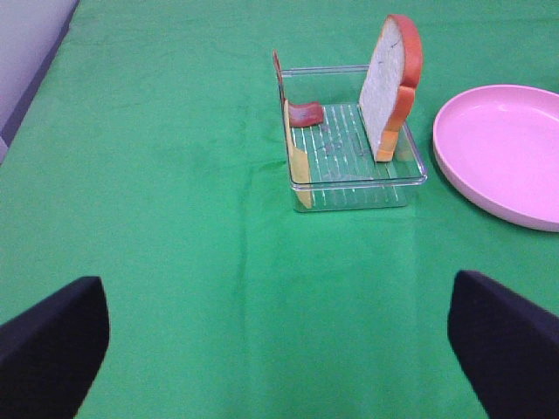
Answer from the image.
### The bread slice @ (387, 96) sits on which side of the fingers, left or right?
right

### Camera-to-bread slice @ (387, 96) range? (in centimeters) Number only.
44.4

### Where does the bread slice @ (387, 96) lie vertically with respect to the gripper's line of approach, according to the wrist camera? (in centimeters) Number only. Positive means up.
0.5

